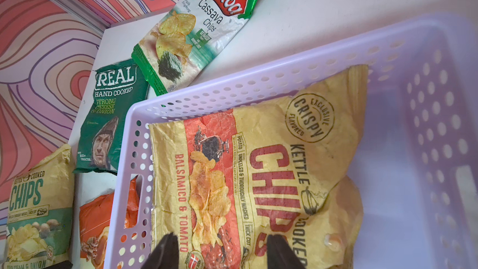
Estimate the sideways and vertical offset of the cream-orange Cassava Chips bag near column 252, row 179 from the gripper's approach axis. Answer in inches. The alignment correction needed for the cream-orange Cassava Chips bag near column 252, row 179 in the gripper's frame is 1.1 inches to the right and 1.9 inches down.
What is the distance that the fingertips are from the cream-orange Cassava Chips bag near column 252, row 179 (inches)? Straight-line range from the fingertips to the cream-orange Cassava Chips bag: 5.0 inches.
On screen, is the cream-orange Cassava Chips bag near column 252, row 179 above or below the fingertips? The cream-orange Cassava Chips bag near column 252, row 179 appears above the fingertips in the photo.
